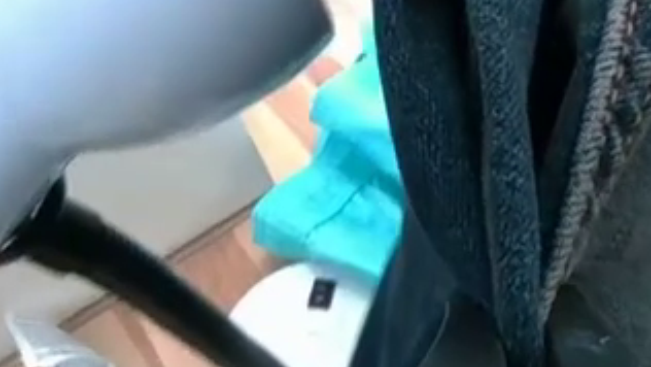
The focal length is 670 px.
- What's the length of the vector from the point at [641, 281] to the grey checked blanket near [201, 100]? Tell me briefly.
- I can't answer that: there isn't a grey checked blanket in the photo.
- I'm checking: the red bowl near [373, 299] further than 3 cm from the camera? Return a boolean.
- No red bowl in view, so I can't say.
